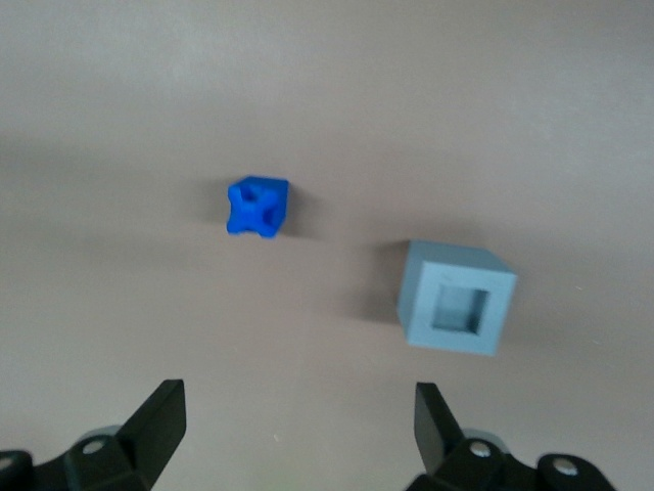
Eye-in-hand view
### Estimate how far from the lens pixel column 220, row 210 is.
Along the camera's viewing axis, pixel column 220, row 210 is 44.5 centimetres out.

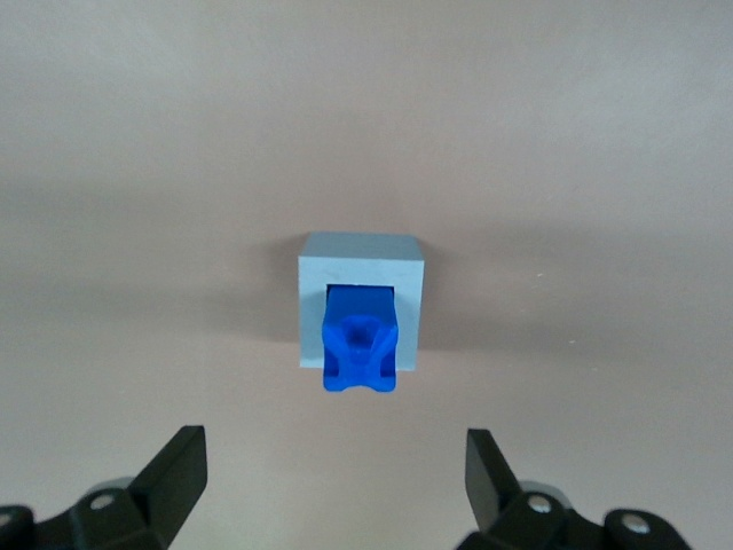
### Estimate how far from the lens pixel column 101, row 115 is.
Along the camera's viewing axis, pixel column 101, row 115 is 35.5 centimetres out.

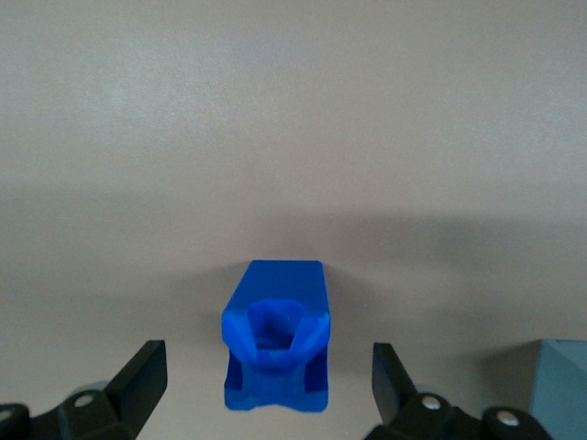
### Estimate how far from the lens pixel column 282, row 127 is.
Along the camera's viewing axis, pixel column 282, row 127 is 21.2 centimetres out.

